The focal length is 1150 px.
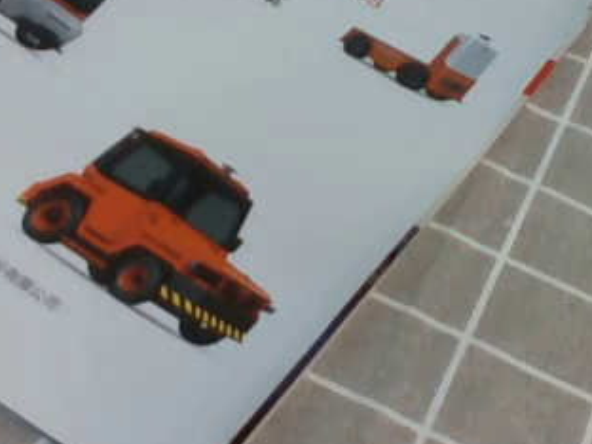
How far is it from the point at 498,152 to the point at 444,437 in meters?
0.125

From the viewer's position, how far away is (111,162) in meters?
0.395

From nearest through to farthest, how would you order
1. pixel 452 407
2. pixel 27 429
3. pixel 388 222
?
pixel 27 429, pixel 452 407, pixel 388 222

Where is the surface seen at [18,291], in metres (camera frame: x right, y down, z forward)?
(-0.084, 0.021, 0.360)

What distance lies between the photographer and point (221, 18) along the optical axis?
0.447 m

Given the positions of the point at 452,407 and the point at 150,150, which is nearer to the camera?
the point at 452,407

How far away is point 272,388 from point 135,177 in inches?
3.56

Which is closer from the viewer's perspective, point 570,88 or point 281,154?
point 281,154

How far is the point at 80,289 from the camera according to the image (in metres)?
0.364

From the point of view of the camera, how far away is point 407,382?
364mm

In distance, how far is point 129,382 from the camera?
13.66 inches

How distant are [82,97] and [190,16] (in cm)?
6.0

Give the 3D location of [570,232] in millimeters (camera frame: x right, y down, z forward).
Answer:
(100, 4, 414)

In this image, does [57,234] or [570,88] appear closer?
[57,234]

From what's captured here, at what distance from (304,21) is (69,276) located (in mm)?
150

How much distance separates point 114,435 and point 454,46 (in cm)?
21.6

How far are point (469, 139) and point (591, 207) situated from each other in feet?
0.171

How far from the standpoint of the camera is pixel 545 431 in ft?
1.186

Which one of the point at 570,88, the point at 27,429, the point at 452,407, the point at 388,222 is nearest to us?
the point at 27,429

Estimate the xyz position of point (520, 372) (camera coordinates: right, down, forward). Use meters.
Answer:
(0.074, 0.050, 0.373)

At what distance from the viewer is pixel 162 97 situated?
1.368ft

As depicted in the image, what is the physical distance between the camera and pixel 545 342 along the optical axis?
1.254ft

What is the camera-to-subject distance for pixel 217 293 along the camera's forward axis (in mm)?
371
